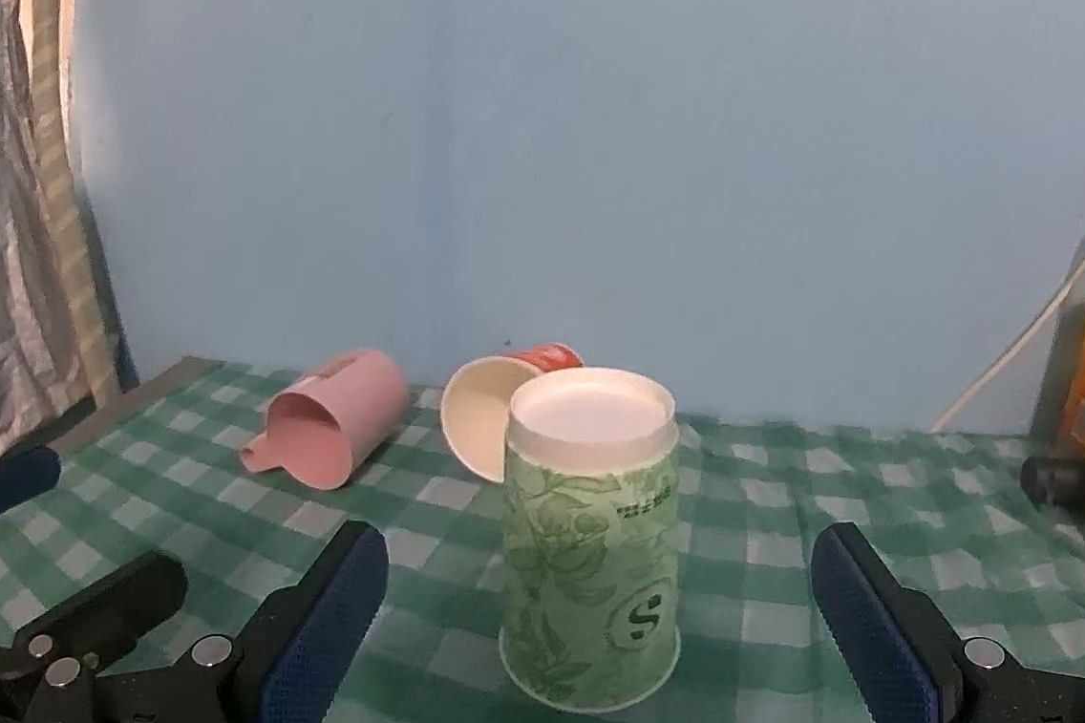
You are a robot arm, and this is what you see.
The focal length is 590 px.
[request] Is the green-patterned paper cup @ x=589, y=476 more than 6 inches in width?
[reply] No
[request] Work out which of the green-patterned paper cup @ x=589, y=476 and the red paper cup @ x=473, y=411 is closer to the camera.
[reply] The green-patterned paper cup
